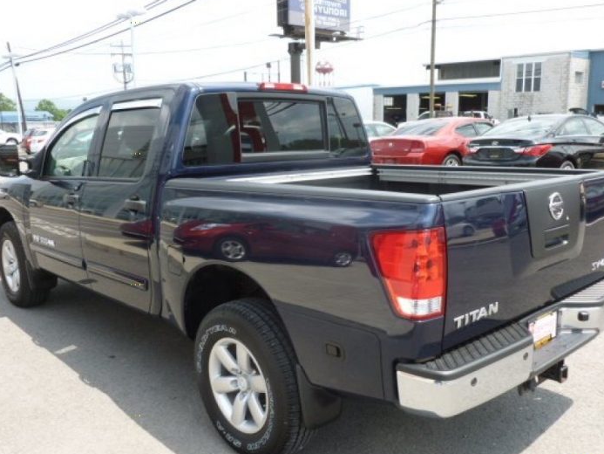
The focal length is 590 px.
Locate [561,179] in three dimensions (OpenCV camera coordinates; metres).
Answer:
(1.29, -0.24, 2.95)

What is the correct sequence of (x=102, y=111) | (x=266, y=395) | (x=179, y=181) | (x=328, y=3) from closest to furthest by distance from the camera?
(x=266, y=395) → (x=179, y=181) → (x=102, y=111) → (x=328, y=3)

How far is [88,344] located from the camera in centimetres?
465

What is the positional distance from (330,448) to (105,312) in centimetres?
302

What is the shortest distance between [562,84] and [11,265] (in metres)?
58.5

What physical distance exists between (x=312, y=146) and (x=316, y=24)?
4954cm

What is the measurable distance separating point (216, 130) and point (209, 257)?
1019mm

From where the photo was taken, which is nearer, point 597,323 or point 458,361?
point 458,361

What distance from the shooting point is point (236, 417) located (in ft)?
9.90

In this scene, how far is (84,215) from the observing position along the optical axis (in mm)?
4151

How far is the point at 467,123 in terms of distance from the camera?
46.4 feet

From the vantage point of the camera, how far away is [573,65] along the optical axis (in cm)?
5528

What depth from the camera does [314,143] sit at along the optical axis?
4381 millimetres

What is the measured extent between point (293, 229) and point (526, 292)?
1.12 metres

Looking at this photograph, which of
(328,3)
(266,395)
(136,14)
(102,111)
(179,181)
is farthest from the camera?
(328,3)

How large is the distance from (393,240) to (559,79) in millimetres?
60217

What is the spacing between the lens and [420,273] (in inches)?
88.8

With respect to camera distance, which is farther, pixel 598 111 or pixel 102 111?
pixel 598 111

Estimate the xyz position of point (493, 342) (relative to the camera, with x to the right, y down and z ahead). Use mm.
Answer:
(813, 490, 2507)

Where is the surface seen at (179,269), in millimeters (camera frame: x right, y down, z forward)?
(-679, 234, 3286)

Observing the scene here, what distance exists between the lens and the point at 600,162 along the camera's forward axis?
11.2 metres

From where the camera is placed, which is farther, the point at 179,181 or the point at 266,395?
the point at 179,181

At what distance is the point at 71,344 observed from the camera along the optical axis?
4643mm
